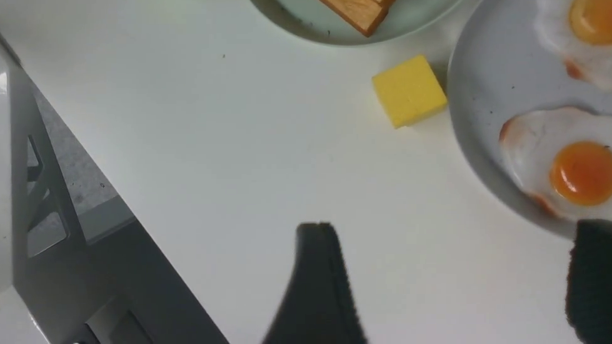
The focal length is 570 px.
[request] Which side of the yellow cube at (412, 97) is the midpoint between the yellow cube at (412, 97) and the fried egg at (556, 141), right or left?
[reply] right
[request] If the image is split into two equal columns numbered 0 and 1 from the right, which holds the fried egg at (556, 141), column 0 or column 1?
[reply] column 0
